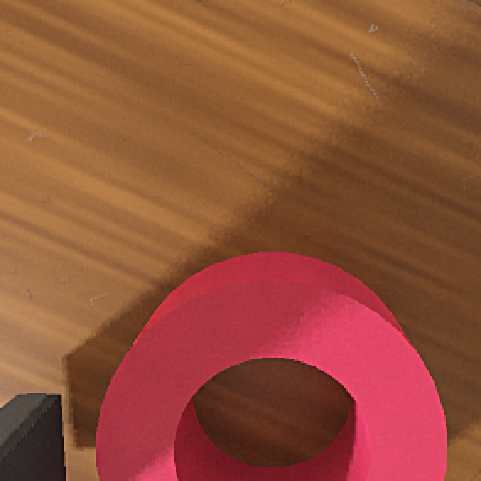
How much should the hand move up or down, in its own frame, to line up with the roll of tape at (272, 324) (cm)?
up by 2.6
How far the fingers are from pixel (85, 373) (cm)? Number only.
5.1
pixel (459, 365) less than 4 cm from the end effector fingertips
yes
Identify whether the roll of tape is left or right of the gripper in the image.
left
